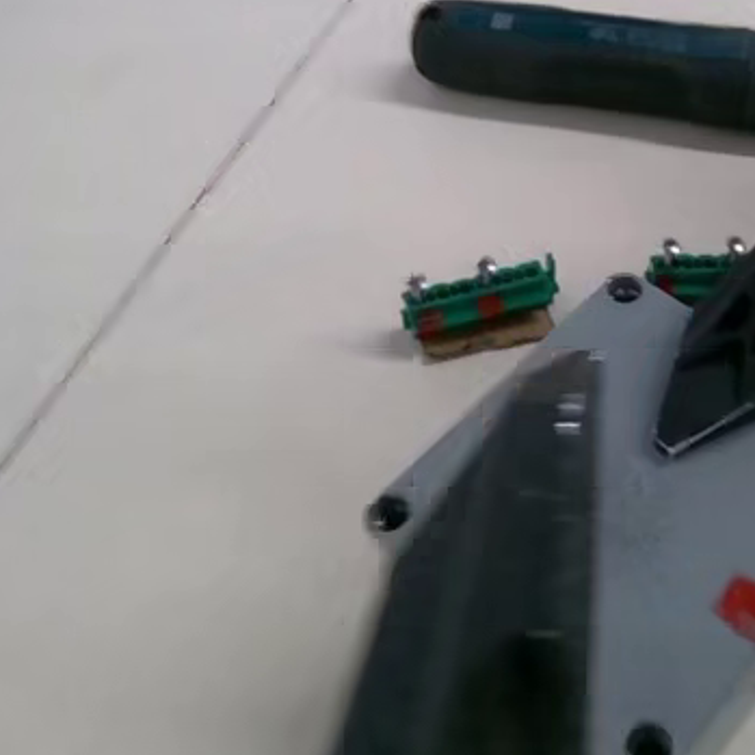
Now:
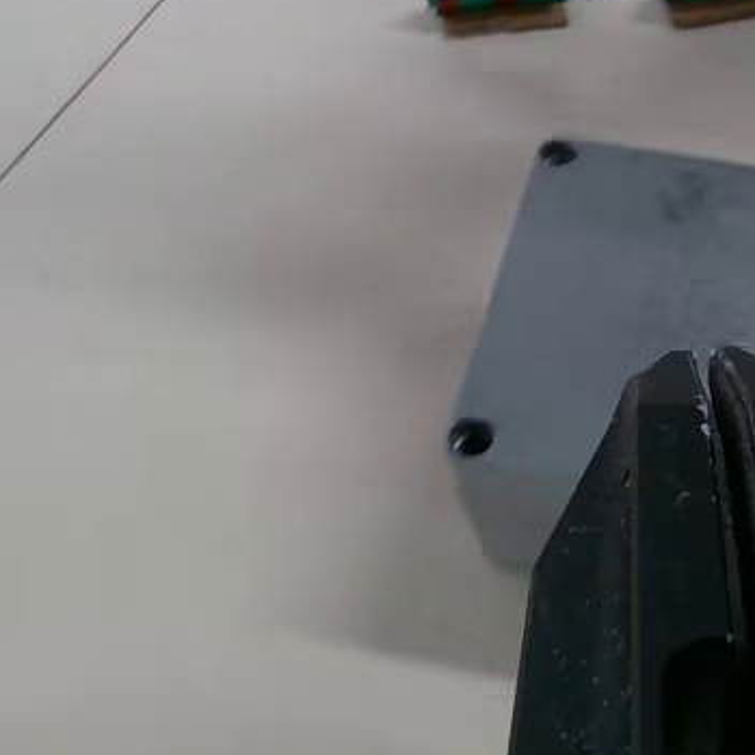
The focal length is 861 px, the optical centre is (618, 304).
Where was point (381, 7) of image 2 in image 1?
[351, 330]
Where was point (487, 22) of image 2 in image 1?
[471, 341]
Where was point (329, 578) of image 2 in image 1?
out of view
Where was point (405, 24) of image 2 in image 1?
[382, 349]
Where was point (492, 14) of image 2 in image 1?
[475, 331]
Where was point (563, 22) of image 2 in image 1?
[552, 333]
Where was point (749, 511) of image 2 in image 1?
on the gripper
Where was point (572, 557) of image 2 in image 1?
on the gripper
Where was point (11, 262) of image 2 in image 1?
out of view
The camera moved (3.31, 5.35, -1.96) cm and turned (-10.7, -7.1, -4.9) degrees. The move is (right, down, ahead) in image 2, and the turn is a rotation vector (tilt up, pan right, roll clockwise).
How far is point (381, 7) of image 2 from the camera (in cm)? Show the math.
In image 1: (351, 330)
Lens distortion: small
Corrected for the turn = (351, 330) rotated by (10.7, 7.1, 4.9) degrees = (467, 152)
Parallax in y = 152 − 7 = 145 px
Pixels from centre = 152 − 304 = -152 px
Depth = (focal length × move down − pixels from centre × move ahead) / parallax = (861 × 5.35 − (-152) × (-1.96)) / 145 = (4606.35 − 297.92) / 145 = 4308.43 / 145 = 29.7 cm
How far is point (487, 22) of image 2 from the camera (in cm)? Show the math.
In image 1: (471, 341)
Lens distortion: small
Corrected for the turn = (471, 341) rotated by (10.7, 7.1, 4.9) degrees = (583, 172)
Parallax in y = 172 − 22 = 150 px
Pixels from centre = 172 − 304 = -132 px
Depth = (focal length × move down − pixels from centre × move ahead) / parallax = (861 × 5.35 − (-132) × (-1.96)) / 150 = (4606.35 − 258.72) / 150 = 4347.63 / 150 = 29.0 cm
